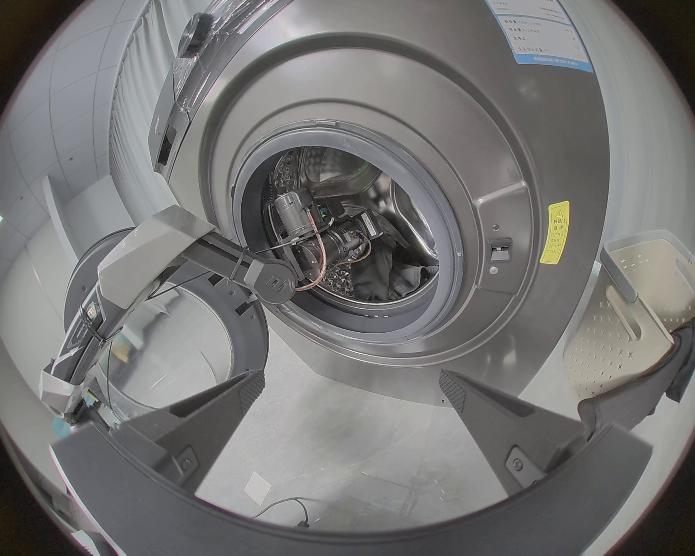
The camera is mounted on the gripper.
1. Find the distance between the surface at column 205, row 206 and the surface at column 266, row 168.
157 millimetres
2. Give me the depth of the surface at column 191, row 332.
279 millimetres
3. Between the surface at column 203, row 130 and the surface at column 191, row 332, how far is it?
329 millimetres
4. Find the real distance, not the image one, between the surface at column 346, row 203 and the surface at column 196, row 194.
351 millimetres
